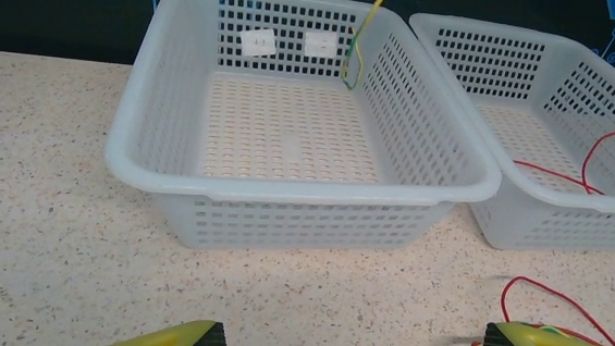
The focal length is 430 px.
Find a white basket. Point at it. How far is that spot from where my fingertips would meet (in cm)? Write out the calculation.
Where the fingertips would meet: pixel (354, 344), depth ≈ 9.3 cm
White basket: pixel (255, 150), depth ≈ 42.6 cm
Forward = object depth − fingertip depth = 42.6 − 9.3 = 33.3 cm
Right of the fingertips ≈ -9.5 cm
Down from the fingertips ≈ -7.2 cm
Total distance = √(forward² + right² + down²) = √(33.3² + (-9.5)² + (-7.2)²) = 35.4 cm
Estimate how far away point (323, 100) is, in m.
0.522
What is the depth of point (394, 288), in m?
0.343
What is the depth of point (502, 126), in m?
0.567
